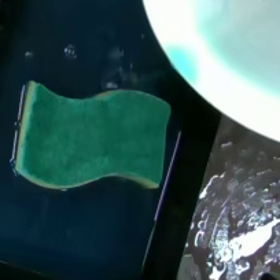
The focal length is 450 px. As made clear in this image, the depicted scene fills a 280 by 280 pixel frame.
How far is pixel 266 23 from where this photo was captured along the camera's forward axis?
249 mm

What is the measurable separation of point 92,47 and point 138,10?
0.051m

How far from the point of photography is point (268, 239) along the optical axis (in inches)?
16.57

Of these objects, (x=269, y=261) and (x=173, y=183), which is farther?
(x=269, y=261)

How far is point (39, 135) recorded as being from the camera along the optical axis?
322mm

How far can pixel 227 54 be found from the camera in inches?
10.30

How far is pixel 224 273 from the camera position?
0.401m

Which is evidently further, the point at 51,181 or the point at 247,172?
the point at 247,172

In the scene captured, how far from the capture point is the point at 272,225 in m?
0.423

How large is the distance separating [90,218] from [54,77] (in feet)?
0.372

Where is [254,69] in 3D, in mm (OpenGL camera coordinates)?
(59, 38, -261)

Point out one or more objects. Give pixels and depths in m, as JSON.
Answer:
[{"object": "green sponge", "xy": [90, 139], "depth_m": 0.330}]

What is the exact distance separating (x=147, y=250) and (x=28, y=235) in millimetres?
99

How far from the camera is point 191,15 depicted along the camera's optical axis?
0.835 feet

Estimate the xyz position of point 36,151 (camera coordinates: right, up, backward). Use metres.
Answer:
(-0.076, -0.009, -0.320)

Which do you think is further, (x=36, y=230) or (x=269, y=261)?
(x=269, y=261)

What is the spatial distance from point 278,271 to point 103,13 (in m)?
0.268

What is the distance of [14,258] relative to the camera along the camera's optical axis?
32.2cm
